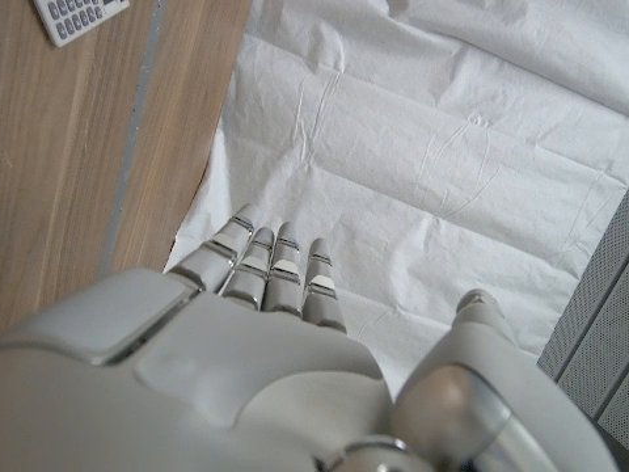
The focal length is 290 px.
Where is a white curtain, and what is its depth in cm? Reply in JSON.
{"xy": [467, 144], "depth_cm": 60.6}
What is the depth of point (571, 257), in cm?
66.6
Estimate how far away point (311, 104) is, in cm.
56.8
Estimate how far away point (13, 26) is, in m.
0.192
